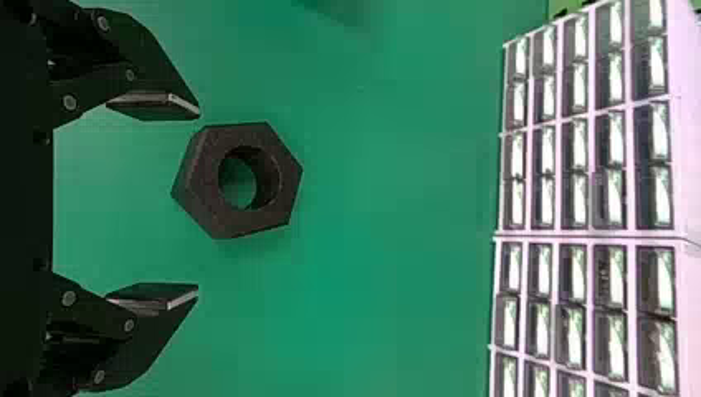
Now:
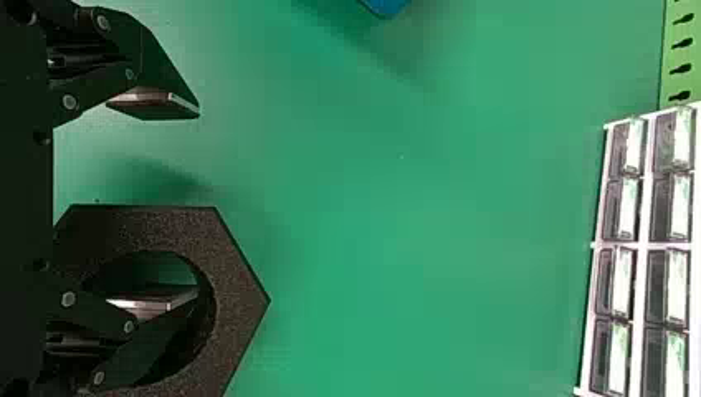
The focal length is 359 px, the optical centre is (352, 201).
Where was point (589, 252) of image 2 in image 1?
[498, 140]
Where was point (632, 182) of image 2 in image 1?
[520, 85]
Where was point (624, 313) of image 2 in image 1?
[519, 174]
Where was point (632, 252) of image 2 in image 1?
[522, 133]
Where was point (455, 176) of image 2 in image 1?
[395, 95]
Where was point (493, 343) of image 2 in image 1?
[435, 203]
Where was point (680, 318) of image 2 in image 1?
[549, 169]
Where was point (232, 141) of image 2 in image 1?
[253, 88]
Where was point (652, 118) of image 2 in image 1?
[532, 35]
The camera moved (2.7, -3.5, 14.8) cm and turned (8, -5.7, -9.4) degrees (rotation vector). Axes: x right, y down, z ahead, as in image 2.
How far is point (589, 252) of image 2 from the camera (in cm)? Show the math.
In image 1: (498, 140)
Lens distortion: small
With the camera's turn undone = (498, 140) rotated by (-8, 5.7, 9.4) degrees = (544, 217)
Parallax in x = 544 - 589 = -45 px
Pixels from centre = 544 - 352 = 192 px
Depth = (focal length * move right - pixels from centre * move ahead) / parallax = (359 * 2.7 - 192 * 14.8) / (-45) = (969.3 - 2841.6) / (-45) = -1872.3 / (-45) = 41.6 cm
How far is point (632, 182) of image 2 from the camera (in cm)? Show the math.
In image 1: (520, 85)
Lens distortion: small
With the camera's turn undone = (520, 85) rotated by (-8, 5.7, 9.4) degrees = (573, 166)
Parallax in x = 573 - 632 = -59 px
Pixels from centre = 573 - 352 = 221 px
Depth = (focal length * move right - pixels from centre * move ahead) / parallax = (359 * 2.7 - 221 * 14.8) / (-59) = (969.3 - 3270.8) / (-59) = -2301.5 / (-59) = 39.0 cm
